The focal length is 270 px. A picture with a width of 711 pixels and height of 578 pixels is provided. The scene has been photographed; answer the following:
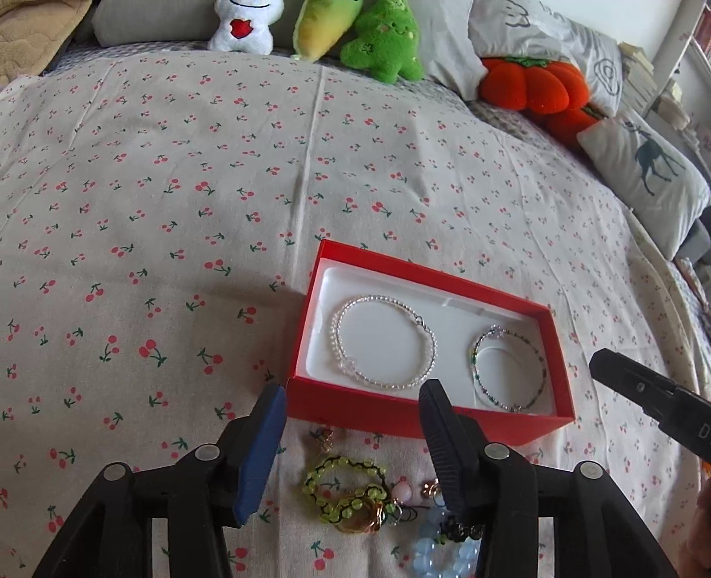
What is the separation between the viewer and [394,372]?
18.2 cm

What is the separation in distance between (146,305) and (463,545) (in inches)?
10.06

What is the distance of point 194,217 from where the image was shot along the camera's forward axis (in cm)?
23.4

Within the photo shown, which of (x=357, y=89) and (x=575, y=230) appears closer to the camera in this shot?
(x=357, y=89)

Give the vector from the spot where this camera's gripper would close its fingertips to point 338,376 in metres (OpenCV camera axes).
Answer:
(-0.009, 0.006, 0.038)

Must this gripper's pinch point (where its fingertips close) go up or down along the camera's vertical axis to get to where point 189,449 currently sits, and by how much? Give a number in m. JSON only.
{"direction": "down", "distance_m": 0.046}

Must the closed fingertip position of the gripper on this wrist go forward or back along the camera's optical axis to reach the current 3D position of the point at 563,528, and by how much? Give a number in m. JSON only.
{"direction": "back", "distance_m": 0.079}

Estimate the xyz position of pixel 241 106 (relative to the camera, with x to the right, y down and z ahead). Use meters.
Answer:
(-0.132, -0.222, 0.315)

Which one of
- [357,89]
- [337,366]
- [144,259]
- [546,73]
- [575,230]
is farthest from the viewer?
[546,73]

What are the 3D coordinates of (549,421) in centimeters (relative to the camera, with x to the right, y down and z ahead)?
(11.9, 7.5, 16.6)

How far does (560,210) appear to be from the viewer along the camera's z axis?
1.407 ft

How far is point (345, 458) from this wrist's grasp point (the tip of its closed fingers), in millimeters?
75

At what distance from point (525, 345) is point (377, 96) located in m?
0.36

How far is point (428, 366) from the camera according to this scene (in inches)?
7.47

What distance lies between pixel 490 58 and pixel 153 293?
0.95m

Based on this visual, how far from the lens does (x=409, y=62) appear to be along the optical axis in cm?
49.6

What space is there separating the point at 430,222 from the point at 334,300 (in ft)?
0.50

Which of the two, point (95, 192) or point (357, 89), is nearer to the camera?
point (95, 192)

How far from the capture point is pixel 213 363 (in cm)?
17.8

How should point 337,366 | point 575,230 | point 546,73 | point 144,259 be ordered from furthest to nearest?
point 546,73 → point 575,230 → point 144,259 → point 337,366

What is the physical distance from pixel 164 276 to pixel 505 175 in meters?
0.43

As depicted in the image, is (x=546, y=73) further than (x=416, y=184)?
Yes

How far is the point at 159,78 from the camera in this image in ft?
0.95

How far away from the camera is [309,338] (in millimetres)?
171

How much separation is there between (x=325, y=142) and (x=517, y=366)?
298mm

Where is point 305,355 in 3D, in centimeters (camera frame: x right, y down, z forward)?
(-2.5, 2.8, 16.4)

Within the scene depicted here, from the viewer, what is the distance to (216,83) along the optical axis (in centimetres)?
31.3
